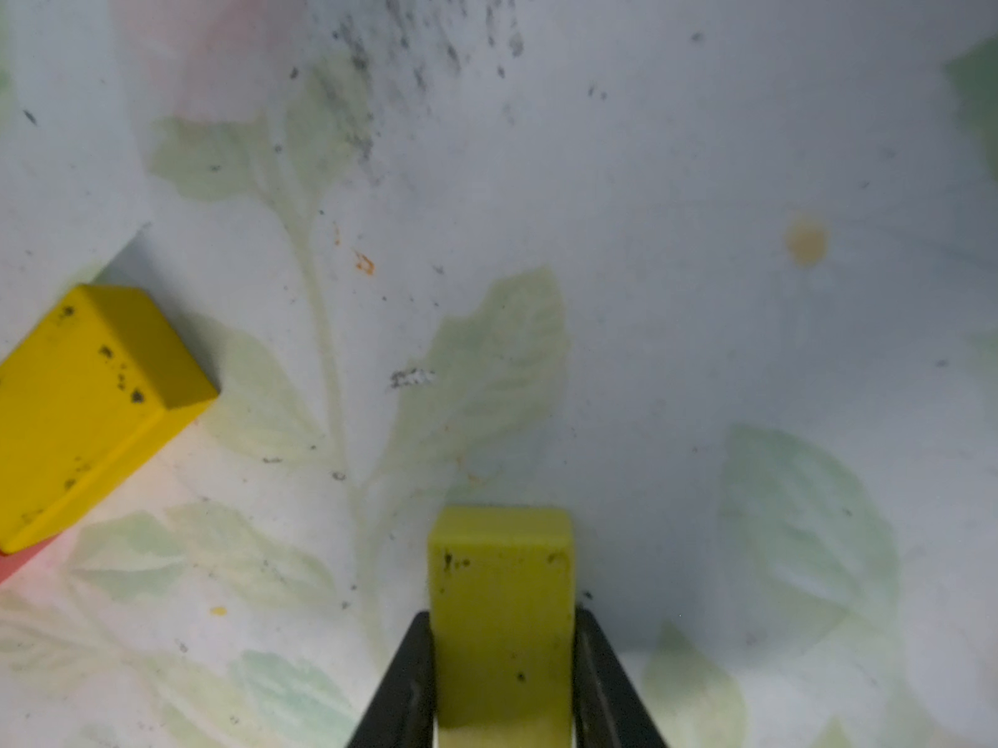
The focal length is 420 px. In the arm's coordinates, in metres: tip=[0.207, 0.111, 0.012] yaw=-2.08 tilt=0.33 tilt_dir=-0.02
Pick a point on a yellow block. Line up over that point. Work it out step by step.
Yellow block: pixel (499, 562)
Going straight down, the gripper lands at: (491, 623)
Gap right in the image ≈ 0.004 m
Gap up in the image ≈ 0.022 m
Image right, in the arm's axes = (cos(yaw), sin(yaw)) = (cos(-2.08), sin(-2.08)) = (-0.487, -0.873)
Image up, in the arm's axes = (-sin(yaw), cos(yaw)) = (0.873, -0.487)
Move = gap right × image right + gap up × image up = 0.004 × (-0.487, -0.873) + 0.022 × (0.873, -0.487) = (0.017, -0.014) m
New position = tip + move = (0.207, 0.111) + (0.017, -0.014) = (0.224, 0.097) m
Distance to move = √(0.017² + (-0.014)²) = 0.022 m
Lined up to begin with (within 0.02 m)? 0.022 ≥ 0.02, so no
